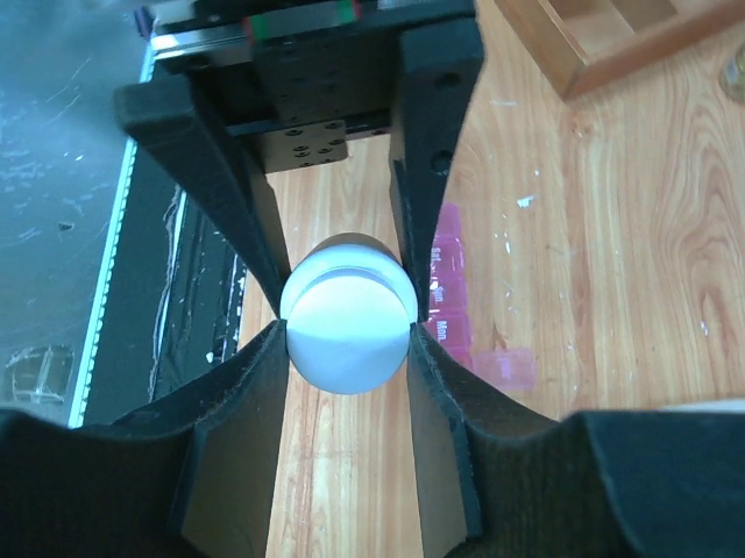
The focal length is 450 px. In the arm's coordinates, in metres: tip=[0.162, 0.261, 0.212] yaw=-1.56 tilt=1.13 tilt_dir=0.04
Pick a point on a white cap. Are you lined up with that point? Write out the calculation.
White cap: pixel (347, 307)
Spot straight below the gripper: (349, 335)
Offset right in the picture: about 0.001 m
Offset up in the picture: about 0.007 m
Picture right, in the arm's axes = (cos(yaw), sin(yaw)) = (cos(-1.56), sin(-1.56)) = (0.011, -1.000)
Picture up, in the arm's axes = (-sin(yaw), cos(yaw)) = (1.000, 0.011)
Move = offset right * picture right + offset up * picture up = 0.001 * (0.011, -1.000) + 0.007 * (1.000, 0.011) = (0.007, -0.001) m
New position = tip + move = (0.162, 0.261) + (0.007, -0.001) = (0.169, 0.260) m
Distance to move = sqrt(0.007^2 + (-0.001)^2) = 0.007 m
Lined up (within 0.02 m)? 0.007 < 0.02, so yes
